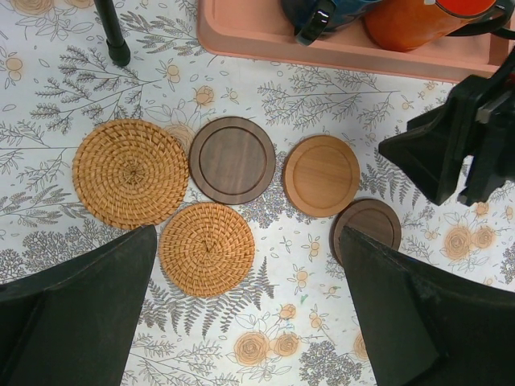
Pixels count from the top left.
<question>Starting from the centre of the picture, which direction leads away from the woven coaster at (129, 164), left or right?</question>
<answer>Right.</answer>
<question>If this photo were printed and then turned round through a half circle, which side would the woven coaster at (129, 164) be on, right or left?</question>
<answer>Right.</answer>
